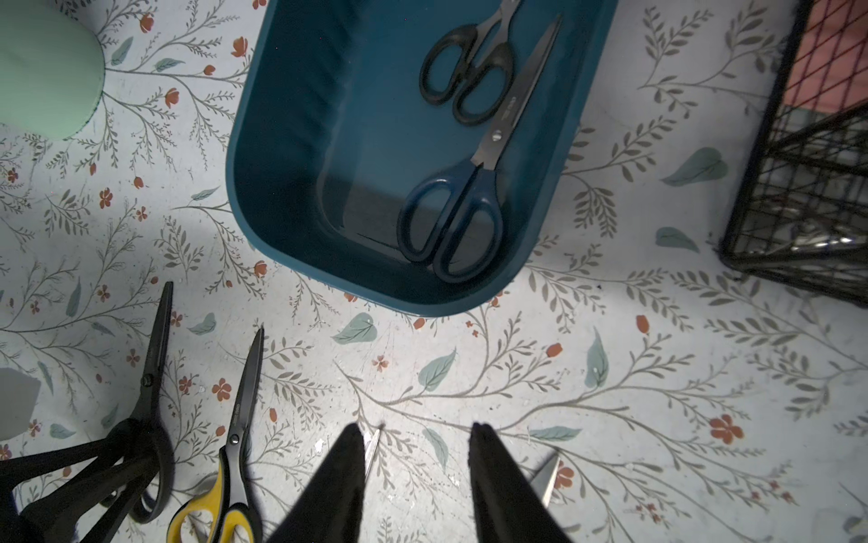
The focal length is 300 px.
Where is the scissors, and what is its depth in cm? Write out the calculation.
Position in the image: (468, 36)
Edges: (446, 33), (512, 75)
Size in the image = sqrt((512 - 446)^2 + (75 - 33)^2) = 78 px
Physical size: about 5.2 cm
Depth = focal length * physical size / size in the image = 300 * 5.2 / 78 = 20.0 cm
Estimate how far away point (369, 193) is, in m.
0.212
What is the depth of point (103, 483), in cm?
20.1
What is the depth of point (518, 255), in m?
0.131
